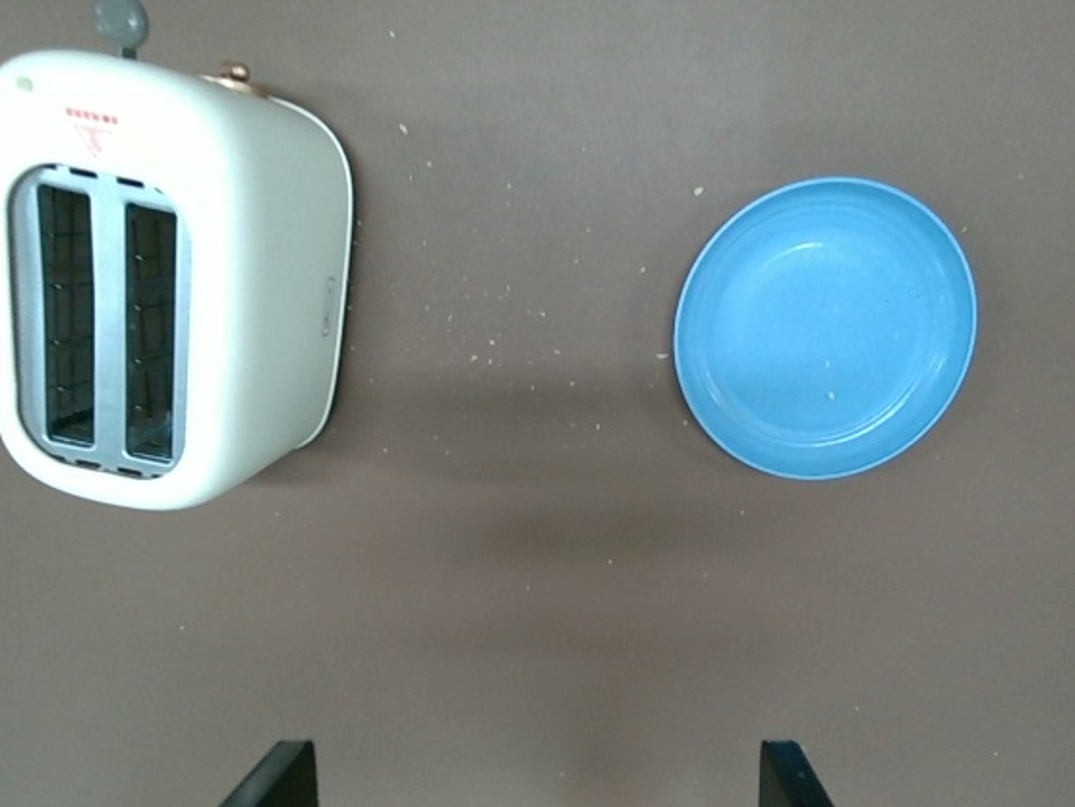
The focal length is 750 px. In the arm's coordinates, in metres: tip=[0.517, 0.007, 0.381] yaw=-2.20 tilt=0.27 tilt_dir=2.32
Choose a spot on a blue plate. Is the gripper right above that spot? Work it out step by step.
Blue plate: at (828, 308)
Where the gripper would land: (601, 370)
Offset right in the image ≈ 0.155 m
Offset up in the image ≈ 0.042 m
Image right, in the arm's axes = (cos(yaw), sin(yaw)) = (cos(-2.20), sin(-2.20)) = (-0.589, -0.808)
Image up, in the arm's axes = (-sin(yaw), cos(yaw)) = (0.808, -0.589)
Move = offset right × image right + offset up × image up = 0.155 × (-0.589, -0.808) + 0.042 × (0.808, -0.589) = (-0.057, -0.150) m
Target = tip + move = (0.517, 0.007) + (-0.057, -0.150) = (0.460, -0.143) m
Length of the move = √((-0.057)² + (-0.150)²) = 0.160 m
Lined up (within 0.02 m)? 0.160 ≥ 0.02, so no
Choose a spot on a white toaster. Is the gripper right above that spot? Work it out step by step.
White toaster: at (167, 211)
Where the gripper would land: (601, 370)
Offset right in the image ≈ -0.214 m
Offset up in the image ≈ 0.114 m
Image right, in the arm's axes = (cos(yaw), sin(yaw)) = (cos(-2.20), sin(-2.20)) = (-0.589, -0.808)
Image up, in the arm's axes = (-sin(yaw), cos(yaw)) = (0.808, -0.589)
Move = offset right × image right + offset up × image up = -0.214 × (-0.589, -0.808) + 0.114 × (0.808, -0.589) = (0.218, 0.106) m
Target = tip + move = (0.517, 0.007) + (0.218, 0.106) = (0.735, 0.113) m
Length of the move = √(0.218² + 0.106²) = 0.242 m
Lined up (within 0.02 m)? 0.242 ≥ 0.02, so no
